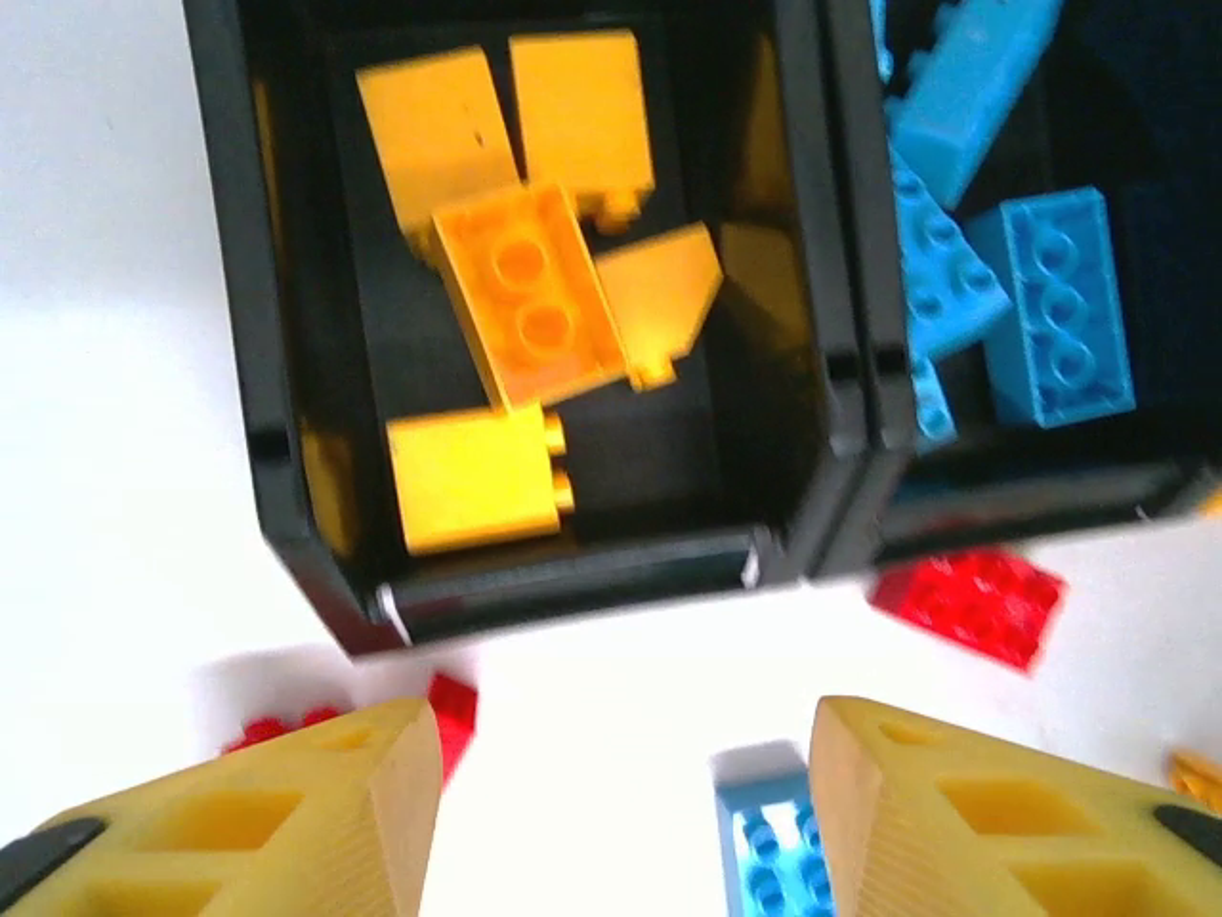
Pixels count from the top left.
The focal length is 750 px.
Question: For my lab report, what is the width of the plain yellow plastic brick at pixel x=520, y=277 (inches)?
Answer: ~1.3 in

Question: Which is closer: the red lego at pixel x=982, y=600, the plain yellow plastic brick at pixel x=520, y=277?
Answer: the plain yellow plastic brick

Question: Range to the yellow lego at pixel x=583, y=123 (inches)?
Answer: ~7.4 in

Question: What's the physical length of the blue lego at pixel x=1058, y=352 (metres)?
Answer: ~0.065 m

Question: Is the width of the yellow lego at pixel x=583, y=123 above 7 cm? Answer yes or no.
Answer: no

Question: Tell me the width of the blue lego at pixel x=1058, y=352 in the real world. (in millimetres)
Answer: ~32 mm

